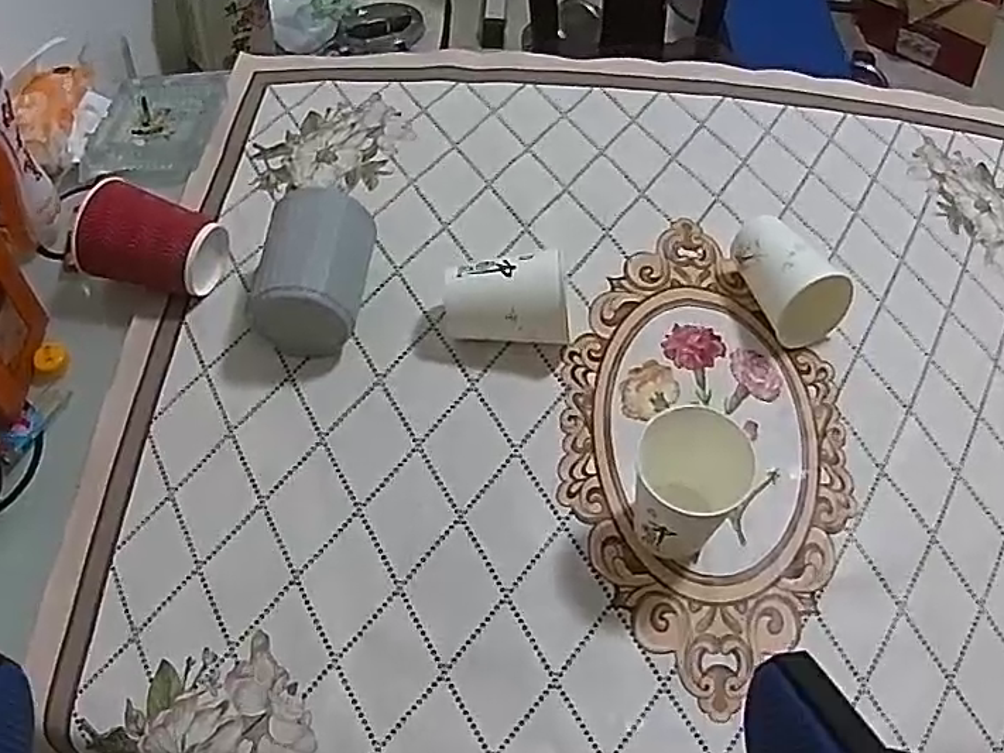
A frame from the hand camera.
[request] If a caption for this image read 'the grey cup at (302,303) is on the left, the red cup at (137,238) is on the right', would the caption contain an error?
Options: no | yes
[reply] yes
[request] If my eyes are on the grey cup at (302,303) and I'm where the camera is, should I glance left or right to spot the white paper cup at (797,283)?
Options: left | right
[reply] right
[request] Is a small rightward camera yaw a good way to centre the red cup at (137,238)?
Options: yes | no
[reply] no
